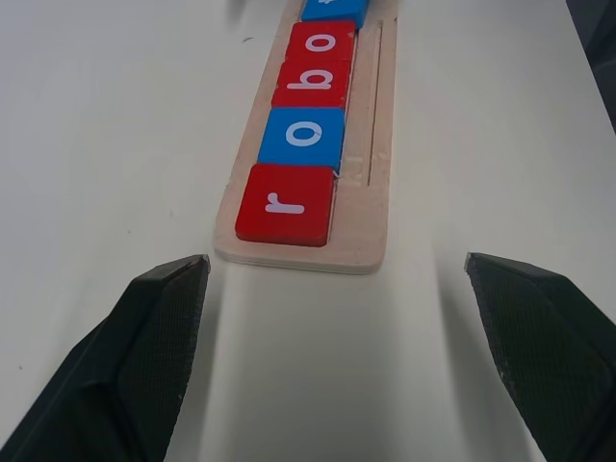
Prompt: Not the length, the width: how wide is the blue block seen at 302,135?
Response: It measures about 1.2in.

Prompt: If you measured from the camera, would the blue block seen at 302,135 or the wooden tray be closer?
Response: The nearer one is the wooden tray.

